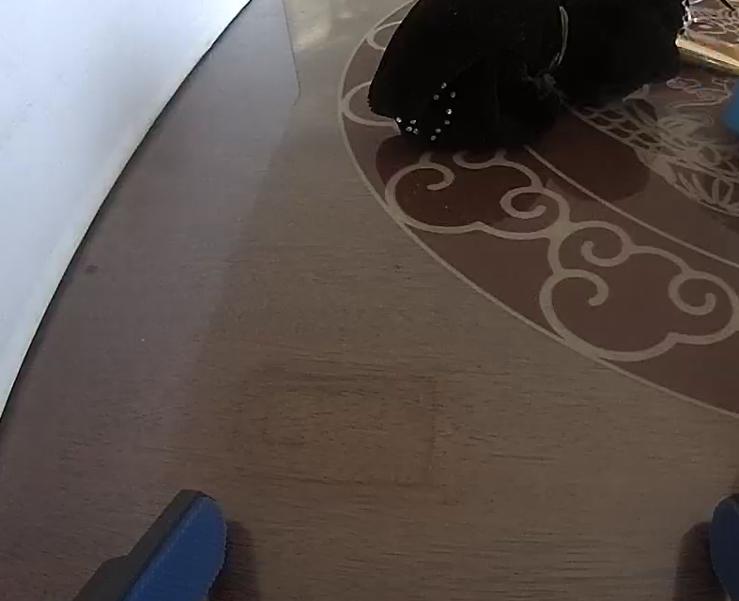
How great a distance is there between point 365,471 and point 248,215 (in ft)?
0.30

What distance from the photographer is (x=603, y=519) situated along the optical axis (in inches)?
4.17

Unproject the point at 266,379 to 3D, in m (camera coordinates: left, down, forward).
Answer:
(0.026, 0.019, 0.139)

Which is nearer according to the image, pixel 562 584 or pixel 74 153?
pixel 562 584

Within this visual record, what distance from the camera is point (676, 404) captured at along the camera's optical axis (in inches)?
4.68

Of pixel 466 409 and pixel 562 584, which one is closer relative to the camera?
pixel 562 584

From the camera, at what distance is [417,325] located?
0.469 ft

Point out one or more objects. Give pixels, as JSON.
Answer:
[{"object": "dark patterned glass table", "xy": [479, 358]}]

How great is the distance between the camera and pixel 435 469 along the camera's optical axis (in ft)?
0.39

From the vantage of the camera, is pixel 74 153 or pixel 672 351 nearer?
pixel 672 351

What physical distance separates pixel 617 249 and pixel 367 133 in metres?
0.10

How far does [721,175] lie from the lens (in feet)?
0.55

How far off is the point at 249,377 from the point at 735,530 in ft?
0.37

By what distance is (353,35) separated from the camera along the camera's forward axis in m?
0.25

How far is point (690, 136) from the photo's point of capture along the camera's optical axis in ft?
0.59

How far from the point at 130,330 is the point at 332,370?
63 mm

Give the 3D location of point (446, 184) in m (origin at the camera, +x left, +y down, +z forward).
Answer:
(-0.023, -0.036, 0.175)

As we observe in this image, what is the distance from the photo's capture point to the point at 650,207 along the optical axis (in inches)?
6.28
